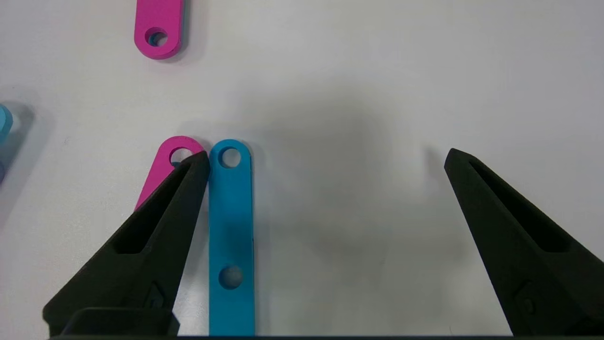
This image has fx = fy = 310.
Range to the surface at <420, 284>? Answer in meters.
0.143 m
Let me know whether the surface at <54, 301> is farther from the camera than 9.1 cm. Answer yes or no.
no
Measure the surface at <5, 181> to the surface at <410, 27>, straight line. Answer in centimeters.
21.0 cm
